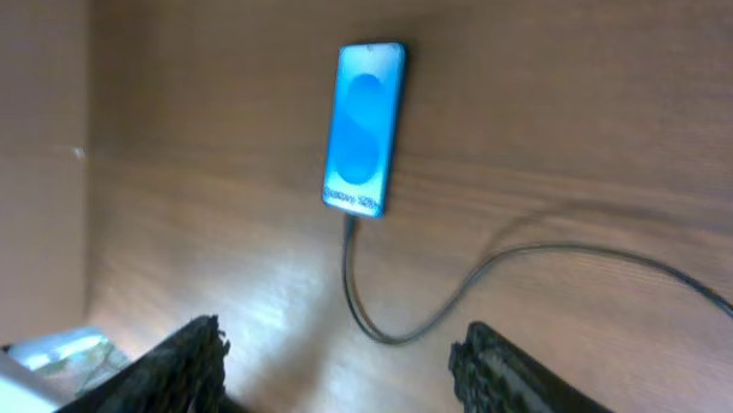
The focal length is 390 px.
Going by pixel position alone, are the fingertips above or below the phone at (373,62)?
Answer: Below
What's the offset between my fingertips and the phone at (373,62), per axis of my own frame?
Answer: Right 2.5 cm, up 3.2 cm, forward 30.8 cm
